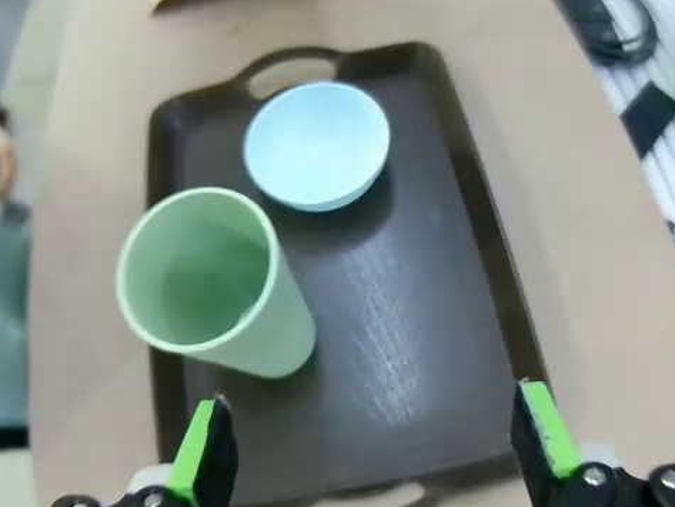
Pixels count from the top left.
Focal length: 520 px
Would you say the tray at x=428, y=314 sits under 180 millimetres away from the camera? No.
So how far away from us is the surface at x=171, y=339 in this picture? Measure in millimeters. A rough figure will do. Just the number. 280
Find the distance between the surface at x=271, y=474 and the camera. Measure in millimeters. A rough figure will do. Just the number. 359
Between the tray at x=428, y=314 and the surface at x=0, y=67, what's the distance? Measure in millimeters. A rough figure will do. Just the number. 2331
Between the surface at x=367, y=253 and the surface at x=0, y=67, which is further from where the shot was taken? surface at x=0, y=67
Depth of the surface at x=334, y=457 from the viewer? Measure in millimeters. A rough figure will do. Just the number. 358
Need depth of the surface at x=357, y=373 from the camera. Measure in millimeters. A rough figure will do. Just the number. 379
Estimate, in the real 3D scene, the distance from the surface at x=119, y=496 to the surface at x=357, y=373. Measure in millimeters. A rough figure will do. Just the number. 221
